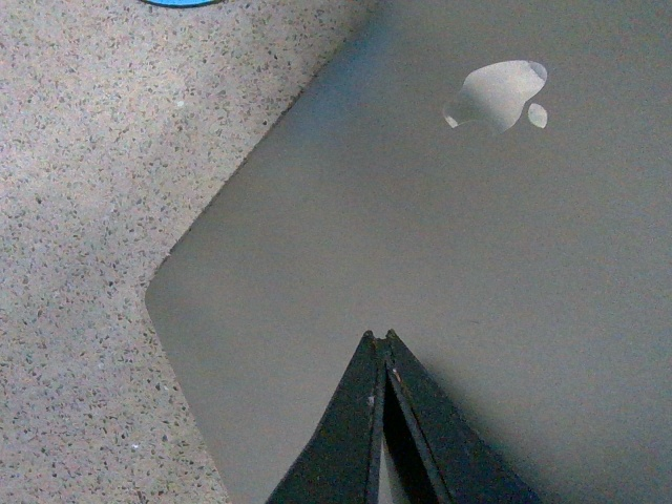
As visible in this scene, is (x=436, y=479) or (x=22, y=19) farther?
(x=22, y=19)

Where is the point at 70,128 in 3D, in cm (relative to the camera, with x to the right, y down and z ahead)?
(-14.9, -7.3, 23.3)

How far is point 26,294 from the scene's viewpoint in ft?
0.73

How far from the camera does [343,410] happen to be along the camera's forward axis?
7.2cm

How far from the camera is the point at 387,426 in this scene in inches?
3.33

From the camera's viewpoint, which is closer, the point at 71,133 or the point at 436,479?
the point at 436,479

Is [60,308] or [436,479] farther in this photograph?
[60,308]

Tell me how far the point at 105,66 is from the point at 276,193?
131mm

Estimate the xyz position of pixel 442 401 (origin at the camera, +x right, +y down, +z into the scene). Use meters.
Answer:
(0.019, 0.026, 0.076)

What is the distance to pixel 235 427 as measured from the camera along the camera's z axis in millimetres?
197

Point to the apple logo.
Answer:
[499, 95]

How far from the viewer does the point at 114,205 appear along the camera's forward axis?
0.733 feet

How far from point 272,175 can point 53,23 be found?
17.0 cm

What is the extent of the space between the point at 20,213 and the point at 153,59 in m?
0.11

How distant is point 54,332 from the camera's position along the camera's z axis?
0.22 meters

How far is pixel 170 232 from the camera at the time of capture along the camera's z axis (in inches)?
8.55

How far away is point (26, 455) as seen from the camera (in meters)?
0.21

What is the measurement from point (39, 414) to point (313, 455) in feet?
0.71
